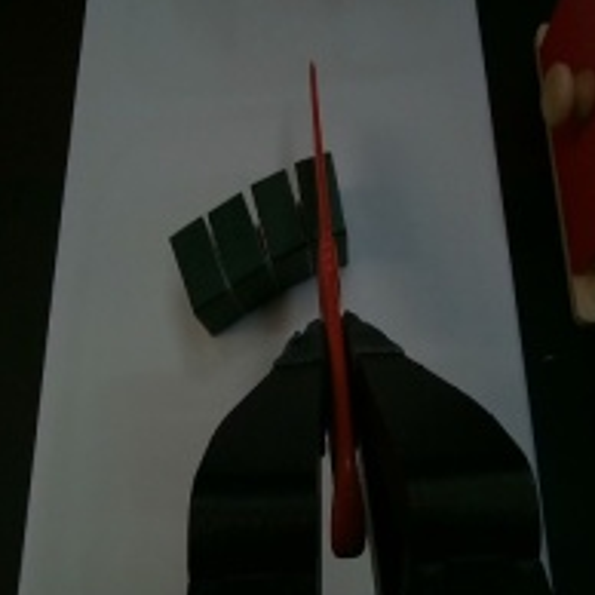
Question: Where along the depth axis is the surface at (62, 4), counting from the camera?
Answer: ~34.8 cm

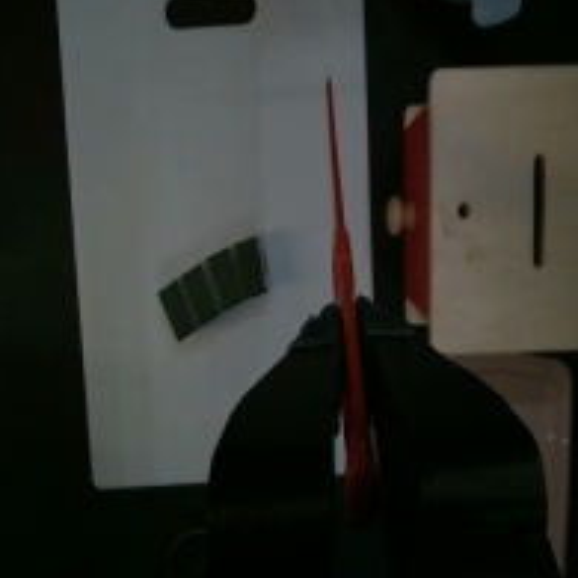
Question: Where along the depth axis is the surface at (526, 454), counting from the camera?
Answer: ~7.1 cm

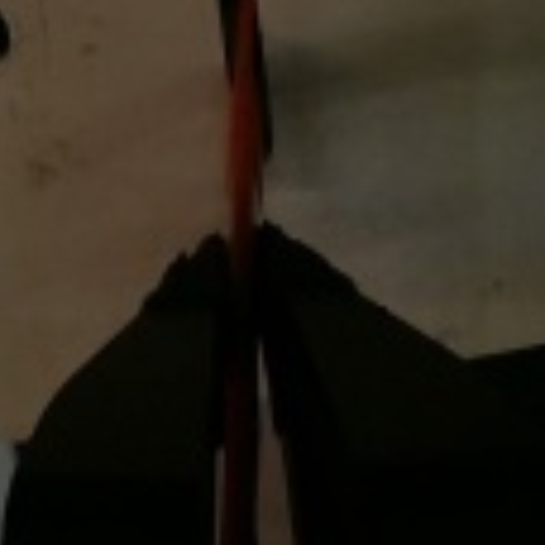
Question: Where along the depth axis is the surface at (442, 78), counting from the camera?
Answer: ~16.2 cm

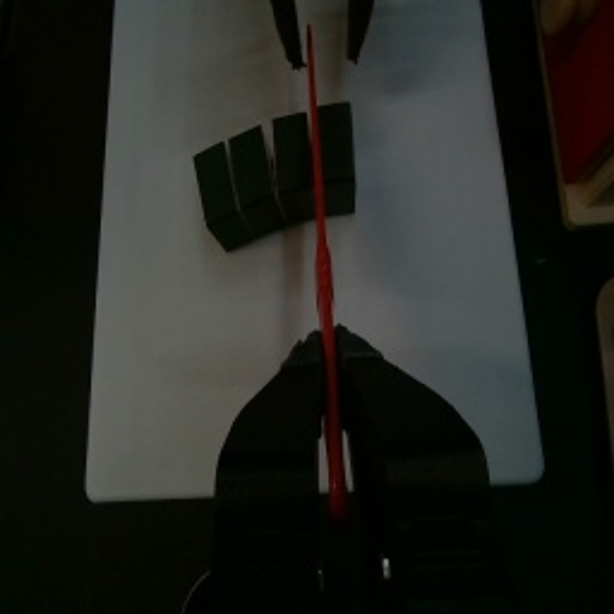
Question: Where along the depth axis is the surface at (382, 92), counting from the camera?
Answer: ~25.2 cm

